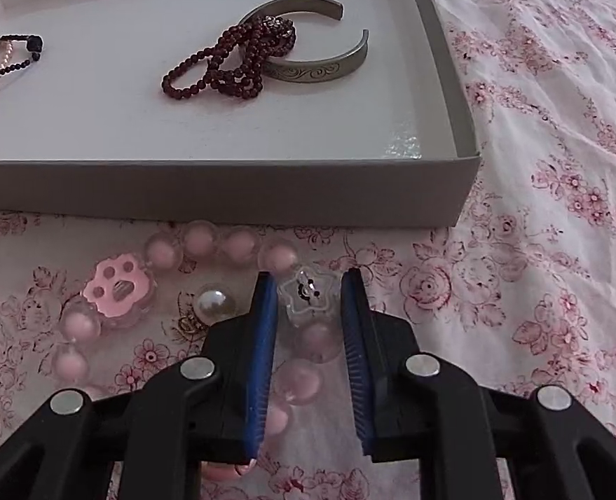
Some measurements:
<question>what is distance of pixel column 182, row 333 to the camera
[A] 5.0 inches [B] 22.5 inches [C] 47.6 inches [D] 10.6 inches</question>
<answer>A</answer>
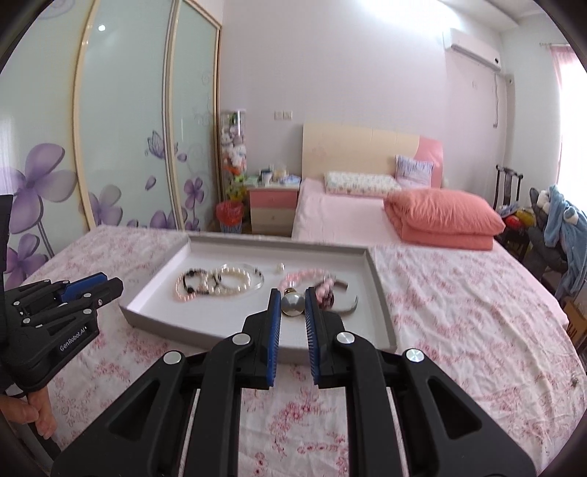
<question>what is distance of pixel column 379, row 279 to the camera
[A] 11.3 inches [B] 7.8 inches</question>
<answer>A</answer>
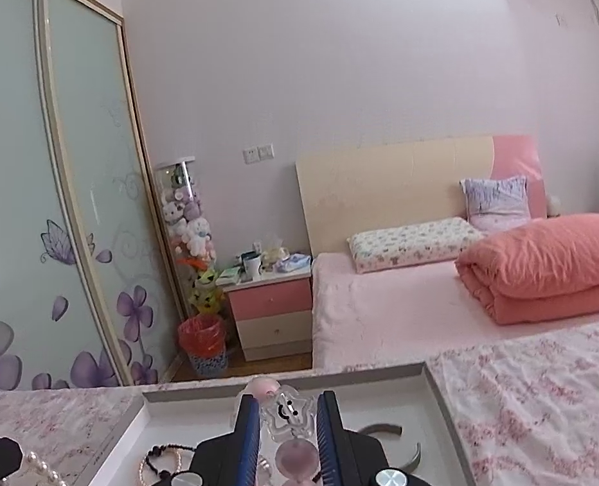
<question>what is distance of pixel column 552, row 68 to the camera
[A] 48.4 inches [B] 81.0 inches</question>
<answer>B</answer>
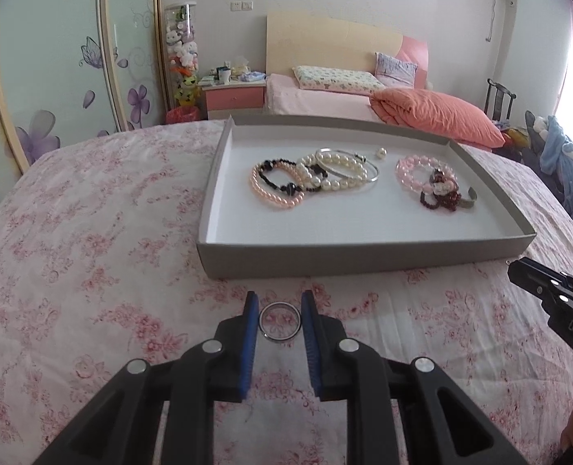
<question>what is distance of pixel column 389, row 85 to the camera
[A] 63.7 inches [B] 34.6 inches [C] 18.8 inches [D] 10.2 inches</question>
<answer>A</answer>
